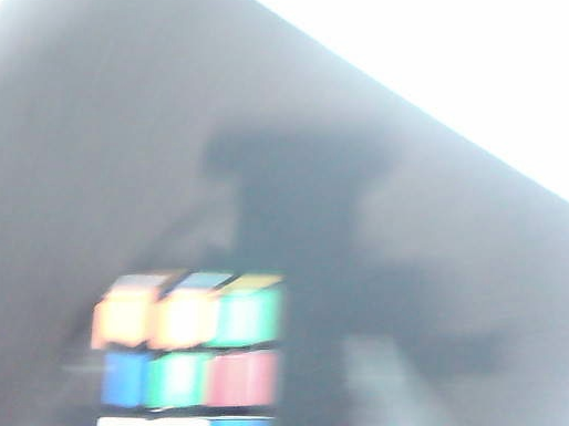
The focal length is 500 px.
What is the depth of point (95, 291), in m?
0.23
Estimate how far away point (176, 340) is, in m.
0.17
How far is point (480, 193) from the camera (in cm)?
23.7
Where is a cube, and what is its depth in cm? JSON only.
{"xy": [178, 373], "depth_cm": 16.8}
